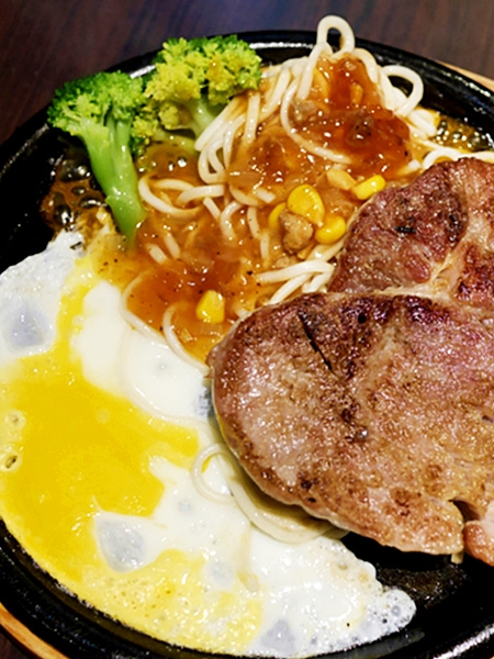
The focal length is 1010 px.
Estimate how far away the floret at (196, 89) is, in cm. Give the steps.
Edges: (143, 78), (260, 78)
Real span ≈ 4.0 cm
Span in the image = 260 − 143 = 117 px
Distance from the camera = focal length × real span ÷ span in the image = 1010 × 4.0 ÷ 117 = 34.5 cm
